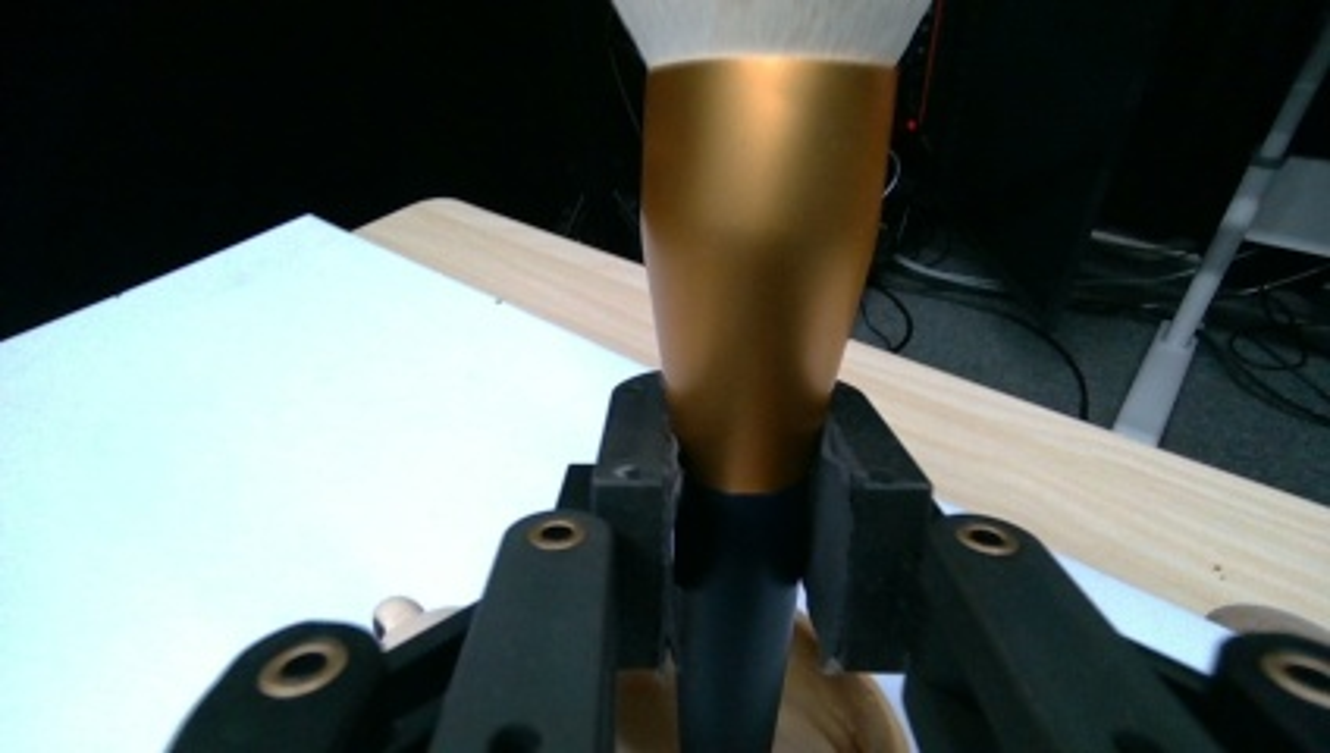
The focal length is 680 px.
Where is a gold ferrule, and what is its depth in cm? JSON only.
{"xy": [770, 127], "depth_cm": 6.3}
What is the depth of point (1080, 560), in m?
0.24
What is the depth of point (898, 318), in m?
1.52
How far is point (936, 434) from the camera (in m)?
0.30
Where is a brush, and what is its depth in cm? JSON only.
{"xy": [770, 70], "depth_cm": 6.1}
